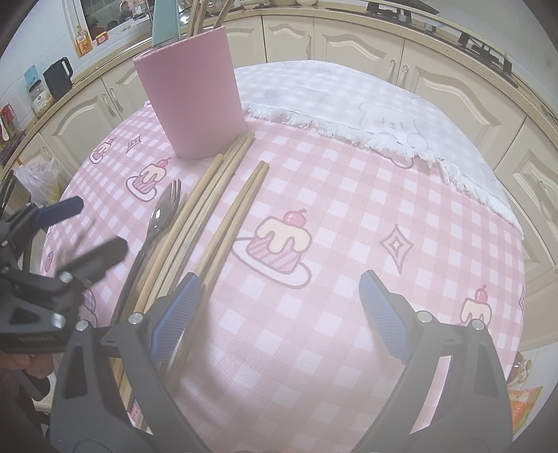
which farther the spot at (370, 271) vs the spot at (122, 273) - the spot at (122, 273)
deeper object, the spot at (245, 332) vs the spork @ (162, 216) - the spork @ (162, 216)
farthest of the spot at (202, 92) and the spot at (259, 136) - the spot at (259, 136)
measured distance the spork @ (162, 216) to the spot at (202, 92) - 0.098 meters
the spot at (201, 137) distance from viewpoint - 0.167 meters
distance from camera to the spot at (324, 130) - 0.190 meters
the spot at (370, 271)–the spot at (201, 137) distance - 0.163 meters
